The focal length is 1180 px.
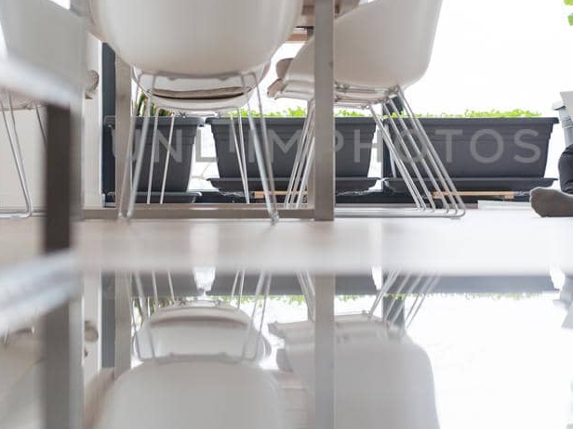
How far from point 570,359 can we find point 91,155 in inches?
200

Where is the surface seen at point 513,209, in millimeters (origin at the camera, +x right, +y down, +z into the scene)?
(895, -21, 4607)

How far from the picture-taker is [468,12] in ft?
18.4

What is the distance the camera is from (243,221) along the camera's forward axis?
319 cm

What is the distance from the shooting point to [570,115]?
3889 millimetres

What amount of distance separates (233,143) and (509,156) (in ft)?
4.07

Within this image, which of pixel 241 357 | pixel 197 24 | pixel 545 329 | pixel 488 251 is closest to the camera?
pixel 241 357

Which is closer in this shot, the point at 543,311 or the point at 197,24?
the point at 543,311

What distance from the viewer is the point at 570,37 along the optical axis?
218 inches

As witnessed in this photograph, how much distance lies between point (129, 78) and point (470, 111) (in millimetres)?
2594

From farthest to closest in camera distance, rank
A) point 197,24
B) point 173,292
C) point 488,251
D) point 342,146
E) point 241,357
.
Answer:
1. point 342,146
2. point 197,24
3. point 488,251
4. point 173,292
5. point 241,357

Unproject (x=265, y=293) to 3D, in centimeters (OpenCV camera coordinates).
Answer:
(-2, 7, 101)

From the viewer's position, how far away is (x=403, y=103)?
357 centimetres

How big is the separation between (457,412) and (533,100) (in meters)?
5.27

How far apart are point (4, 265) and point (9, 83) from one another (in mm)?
354

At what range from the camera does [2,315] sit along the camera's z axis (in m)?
0.86

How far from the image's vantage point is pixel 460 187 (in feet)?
17.3

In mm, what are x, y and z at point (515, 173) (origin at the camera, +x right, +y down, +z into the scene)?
(1028, -186, 5239)

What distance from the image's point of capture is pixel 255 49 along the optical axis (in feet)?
9.35

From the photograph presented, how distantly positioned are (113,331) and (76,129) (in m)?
0.89

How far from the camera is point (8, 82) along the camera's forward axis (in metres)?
1.20

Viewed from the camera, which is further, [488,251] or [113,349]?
[488,251]
